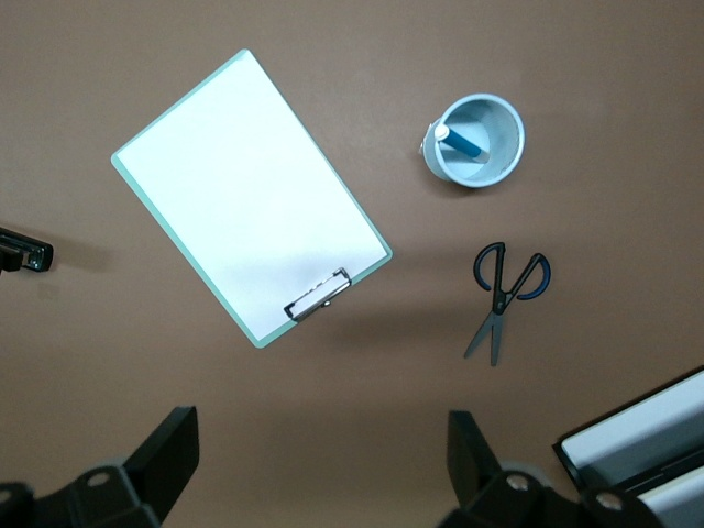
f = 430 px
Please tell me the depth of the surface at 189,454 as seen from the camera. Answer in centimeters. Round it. It's about 14 cm away.
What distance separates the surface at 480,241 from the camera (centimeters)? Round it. The surface at 480,241 sits about 54 cm away.
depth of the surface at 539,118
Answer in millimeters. Its depth is about 508 mm.
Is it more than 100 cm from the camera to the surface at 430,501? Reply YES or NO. NO.
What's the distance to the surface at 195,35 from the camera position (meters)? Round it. It's roughly 0.50 m from the lens.
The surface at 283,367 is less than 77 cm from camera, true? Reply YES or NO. YES.
